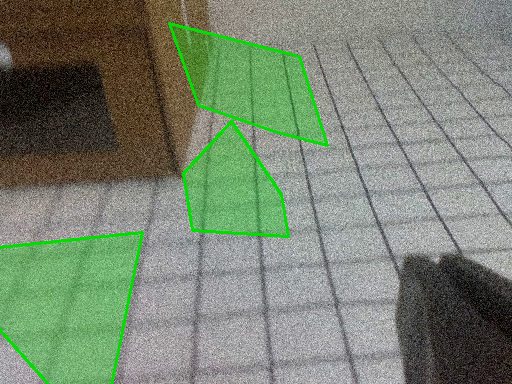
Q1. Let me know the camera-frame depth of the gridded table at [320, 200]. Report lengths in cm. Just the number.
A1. 42.1

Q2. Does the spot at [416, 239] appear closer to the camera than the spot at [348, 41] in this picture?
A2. Yep

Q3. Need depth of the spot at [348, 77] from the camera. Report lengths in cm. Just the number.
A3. 63.4

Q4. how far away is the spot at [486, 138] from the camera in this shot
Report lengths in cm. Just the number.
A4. 48.2

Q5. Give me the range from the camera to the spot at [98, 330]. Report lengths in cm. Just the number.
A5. 33.3

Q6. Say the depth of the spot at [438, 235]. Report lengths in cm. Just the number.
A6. 37.3

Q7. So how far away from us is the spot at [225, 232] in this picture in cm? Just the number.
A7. 40.1

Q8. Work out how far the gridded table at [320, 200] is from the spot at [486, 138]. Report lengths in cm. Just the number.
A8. 19.3

